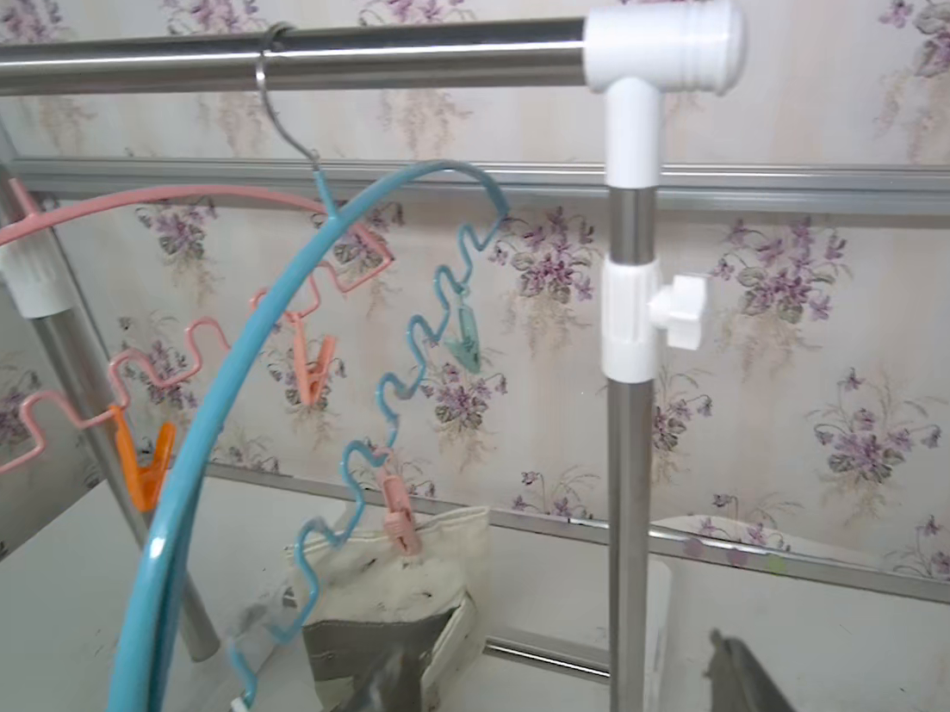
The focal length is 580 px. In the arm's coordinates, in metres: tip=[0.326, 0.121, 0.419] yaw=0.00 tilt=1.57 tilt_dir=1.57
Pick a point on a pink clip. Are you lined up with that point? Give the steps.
Pink clip: at (402, 517)
Spot straight below the gripper: below the picture
Error right in the picture ≈ -0.114 m
Error up in the picture ≈ 0.240 m
Picture right, in the arm's axes = (cos(yaw), sin(yaw)) = (cos(0.00), sin(0.00)) = (1.000, 0.000)
Picture up, in the arm's axes = (-sin(yaw), cos(yaw)) = (0.000, 1.000)
Move = error right × picture right + error up × picture up = -0.114 × (1.000, 0.000) + 0.240 × (0.000, 1.000) = (-0.114, 0.240) m
New position = tip + move = (0.326, 0.121) + (-0.114, 0.240) = (0.212, 0.361) m
Distance to move = √((-0.114)² + 0.240²) = 0.266 m
Lined up (within 0.02 m)? 0.266 ≥ 0.02, so no
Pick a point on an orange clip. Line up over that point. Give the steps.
Orange clip: at (143, 478)
Spot straight below the gripper: below the picture
Error right in the picture ≈ -0.298 m
Error up in the picture ≈ 0.257 m
Picture right, in the arm's axes = (cos(yaw), sin(yaw)) = (cos(0.00), sin(0.00)) = (1.000, 0.000)
Picture up, in the arm's axes = (-sin(yaw), cos(yaw)) = (0.000, 1.000)
Move = error right × picture right + error up × picture up = -0.298 × (1.000, 0.000) + 0.257 × (0.000, 1.000) = (-0.298, 0.257) m
New position = tip + move = (0.326, 0.121) + (-0.298, 0.257) = (0.028, 0.378) m
Distance to move = √((-0.298)² + 0.257²) = 0.394 m
Lined up before moving (within 0.02 m)? 0.394 ≥ 0.02, so no
